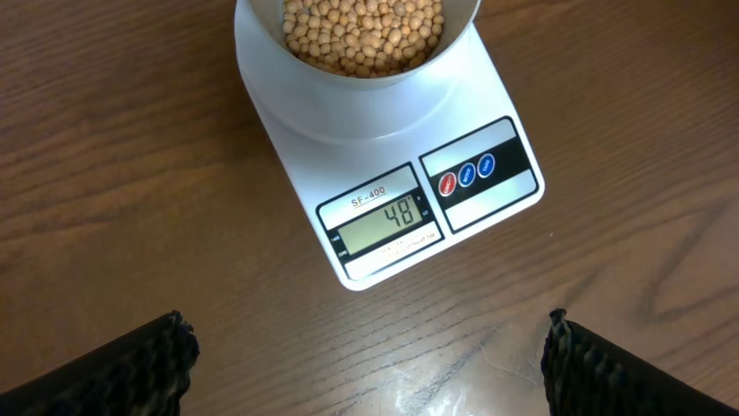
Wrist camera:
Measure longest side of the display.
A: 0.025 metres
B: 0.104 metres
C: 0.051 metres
C
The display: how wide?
0.018 metres
